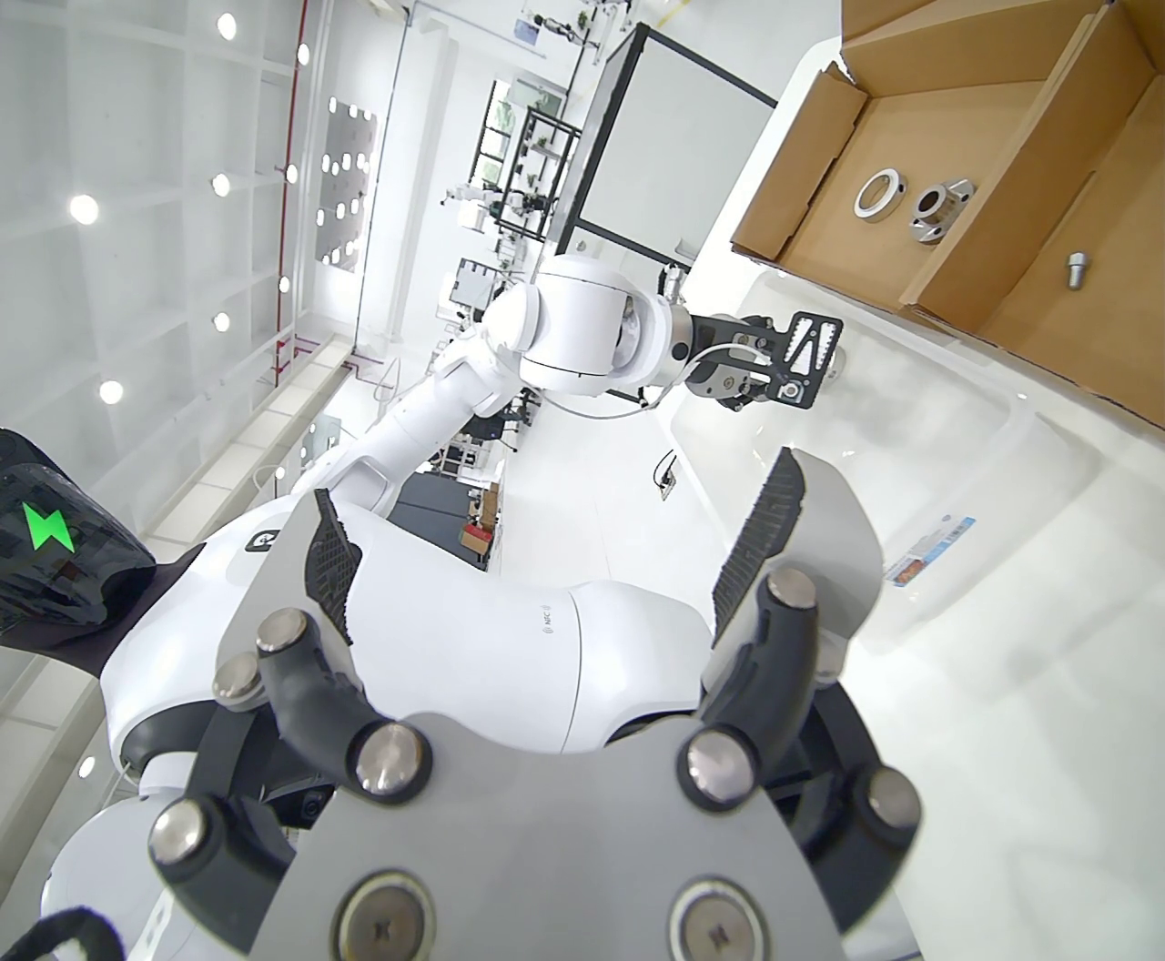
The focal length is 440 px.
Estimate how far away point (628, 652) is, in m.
0.481
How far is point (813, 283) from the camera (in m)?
0.450
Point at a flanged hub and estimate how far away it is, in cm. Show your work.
Position in the image: (937, 210)
Endpoints: (916, 239), (956, 180)
Apparent size = √((956 - 916)² + (239 - 180)²) = 71 px
Actual size ≈ 5.4 cm
Distance from the camera = focal length · actual size / apparent size = 440 · 5.4 / 71 = 33.5 cm
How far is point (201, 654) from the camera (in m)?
0.349
